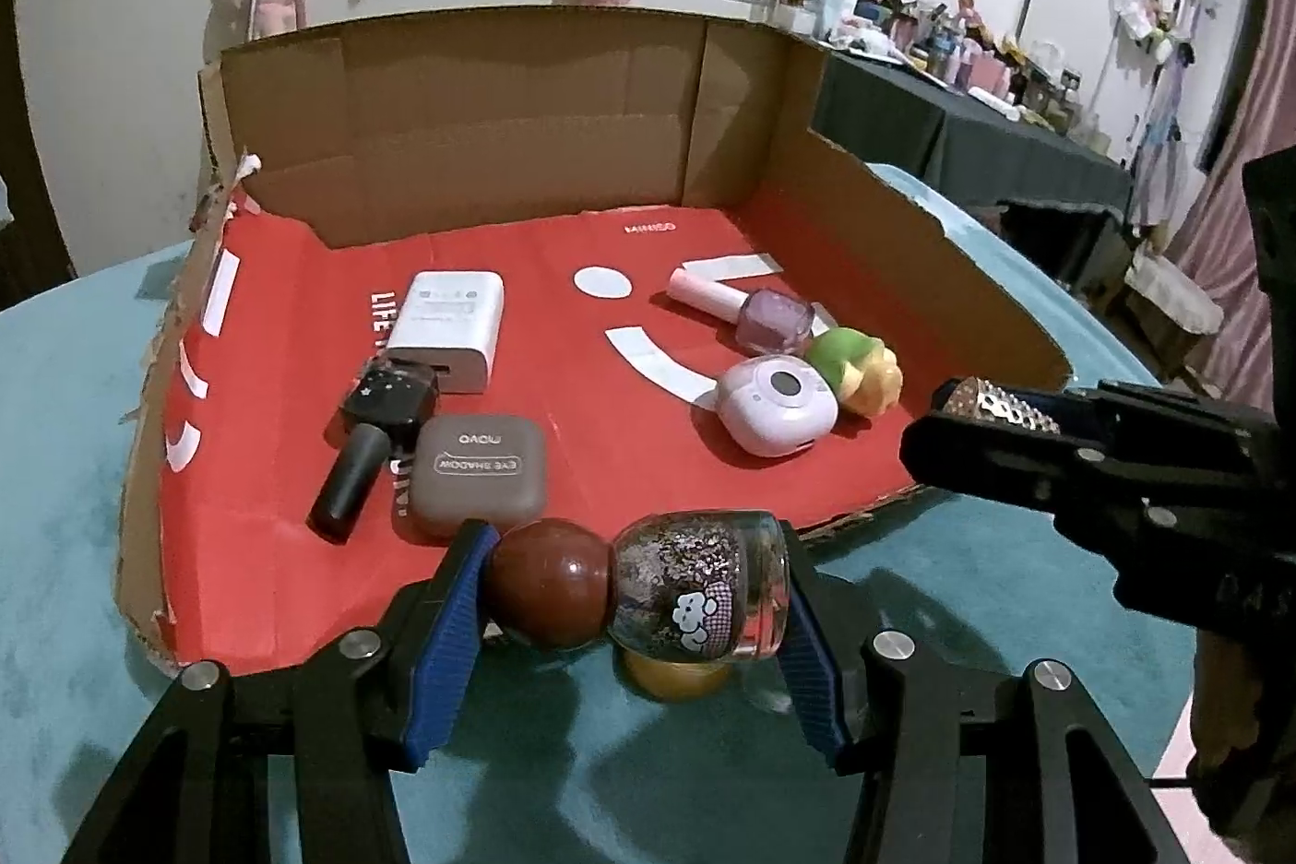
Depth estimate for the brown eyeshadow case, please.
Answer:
About 7.3 inches from the camera.
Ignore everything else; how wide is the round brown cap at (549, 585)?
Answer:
Looks like 0.9 inches.
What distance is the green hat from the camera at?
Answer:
9.3 inches.
